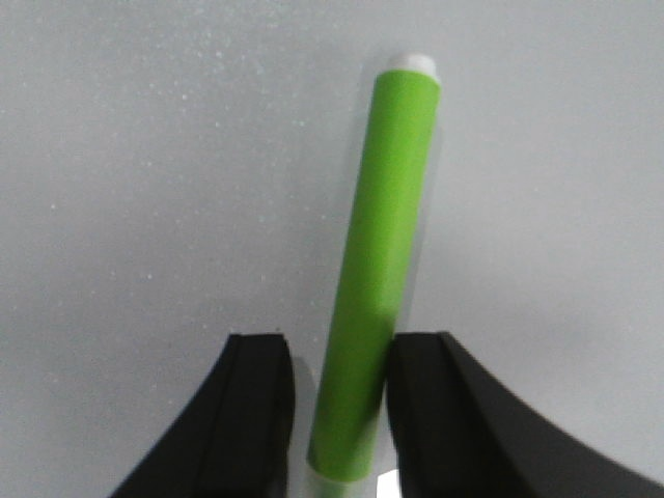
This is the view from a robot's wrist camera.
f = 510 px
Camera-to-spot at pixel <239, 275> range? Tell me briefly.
Close to 4.8 inches.
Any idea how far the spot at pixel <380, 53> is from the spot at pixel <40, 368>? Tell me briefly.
It comes to 4.3 inches.
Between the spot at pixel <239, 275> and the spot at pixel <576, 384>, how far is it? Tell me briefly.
About 3.3 inches, straight-line.
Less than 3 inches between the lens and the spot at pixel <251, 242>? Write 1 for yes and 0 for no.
0
